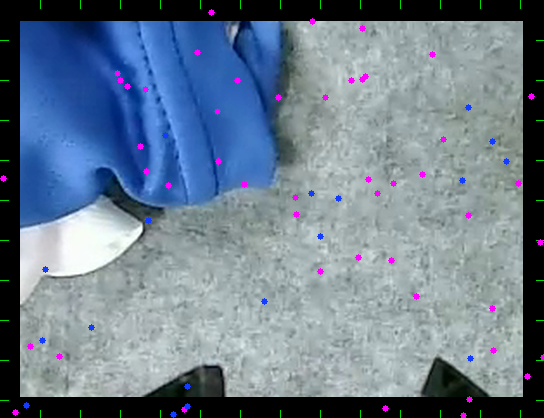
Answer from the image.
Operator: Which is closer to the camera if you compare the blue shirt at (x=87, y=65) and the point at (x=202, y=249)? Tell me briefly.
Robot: Pretty sure it's the blue shirt at (x=87, y=65).
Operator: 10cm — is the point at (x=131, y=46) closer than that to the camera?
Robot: No.
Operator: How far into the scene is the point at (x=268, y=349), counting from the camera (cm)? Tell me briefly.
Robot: It's roughly 21.9cm from the lens.
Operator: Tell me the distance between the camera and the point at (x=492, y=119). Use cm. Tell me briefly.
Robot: Maybe 21.3cm.
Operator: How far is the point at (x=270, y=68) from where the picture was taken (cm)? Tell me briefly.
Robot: That's 20.2cm.
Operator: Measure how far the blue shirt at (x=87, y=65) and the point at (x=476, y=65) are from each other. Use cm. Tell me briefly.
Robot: approx 10.2cm
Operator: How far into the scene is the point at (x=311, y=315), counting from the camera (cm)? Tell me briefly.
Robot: I'd say 21.8cm.
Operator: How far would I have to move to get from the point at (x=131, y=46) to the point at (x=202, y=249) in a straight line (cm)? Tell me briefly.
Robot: Looks like 6.3cm.
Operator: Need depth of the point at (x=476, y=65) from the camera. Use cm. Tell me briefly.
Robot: I'd say 21.2cm.
